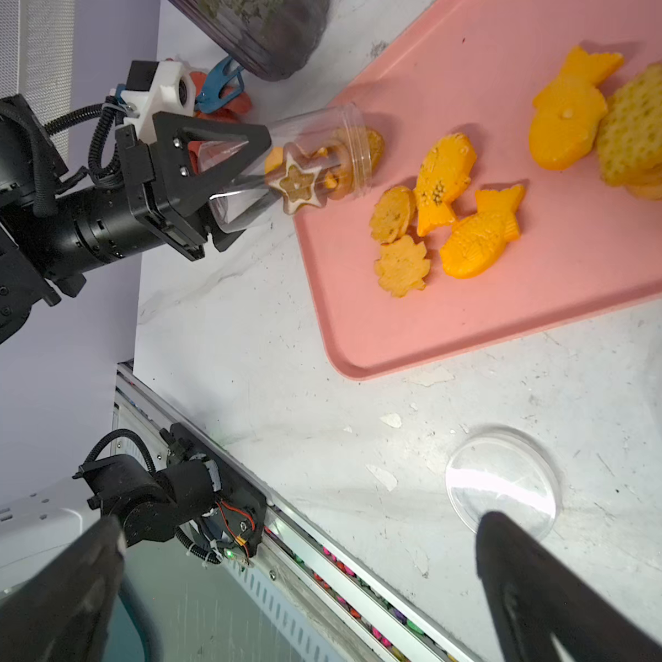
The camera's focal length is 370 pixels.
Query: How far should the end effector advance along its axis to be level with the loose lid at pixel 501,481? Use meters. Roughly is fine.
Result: 0.12 meters.
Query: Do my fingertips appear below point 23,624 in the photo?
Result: No.
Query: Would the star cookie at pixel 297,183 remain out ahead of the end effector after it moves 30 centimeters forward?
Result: No.
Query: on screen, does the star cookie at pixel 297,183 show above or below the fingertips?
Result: Above.
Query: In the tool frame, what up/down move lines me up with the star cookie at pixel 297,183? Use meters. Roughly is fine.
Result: 0.05 meters up.
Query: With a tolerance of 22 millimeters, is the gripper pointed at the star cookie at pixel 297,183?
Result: No.
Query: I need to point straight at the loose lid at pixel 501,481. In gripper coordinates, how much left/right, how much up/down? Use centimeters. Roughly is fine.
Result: 14 centimeters right; 11 centimeters down.
